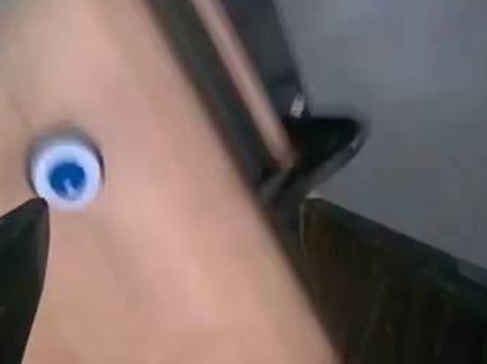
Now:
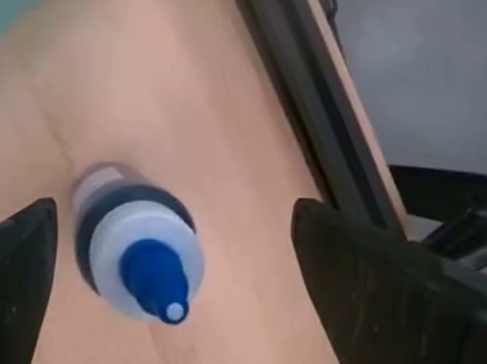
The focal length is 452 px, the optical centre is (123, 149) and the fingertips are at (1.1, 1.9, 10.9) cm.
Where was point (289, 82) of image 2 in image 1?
[196, 71]
